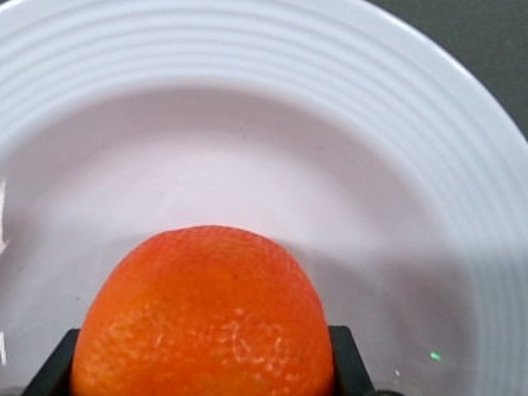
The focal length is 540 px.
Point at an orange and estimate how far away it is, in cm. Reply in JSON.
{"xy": [201, 357], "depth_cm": 11.4}
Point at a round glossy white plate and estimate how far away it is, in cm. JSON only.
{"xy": [214, 24], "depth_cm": 15.0}
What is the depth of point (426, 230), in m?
0.165
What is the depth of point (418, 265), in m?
0.169
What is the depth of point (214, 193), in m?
0.173
